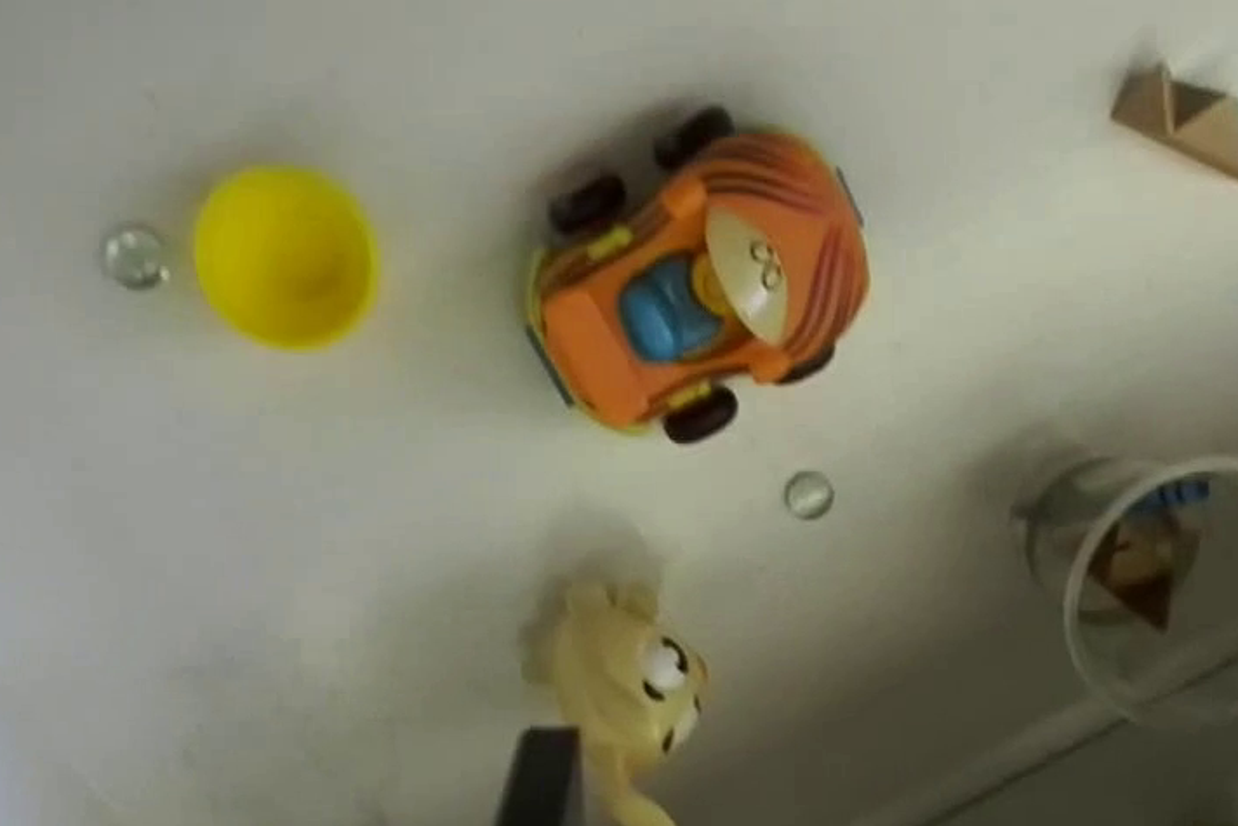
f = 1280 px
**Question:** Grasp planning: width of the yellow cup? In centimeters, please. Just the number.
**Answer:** 6

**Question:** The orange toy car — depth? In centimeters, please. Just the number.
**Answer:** 42

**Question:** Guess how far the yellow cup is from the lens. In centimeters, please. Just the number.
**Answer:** 45

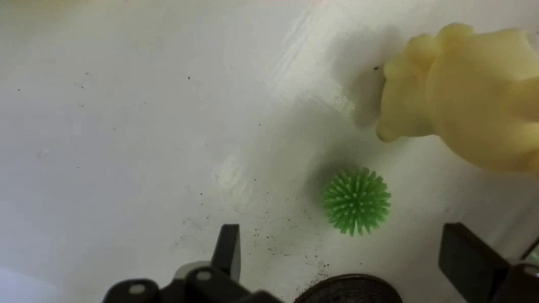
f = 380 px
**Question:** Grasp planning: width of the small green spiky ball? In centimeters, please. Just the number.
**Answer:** 4

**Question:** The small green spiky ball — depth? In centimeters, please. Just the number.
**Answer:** 21

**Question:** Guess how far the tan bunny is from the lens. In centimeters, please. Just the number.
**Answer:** 13

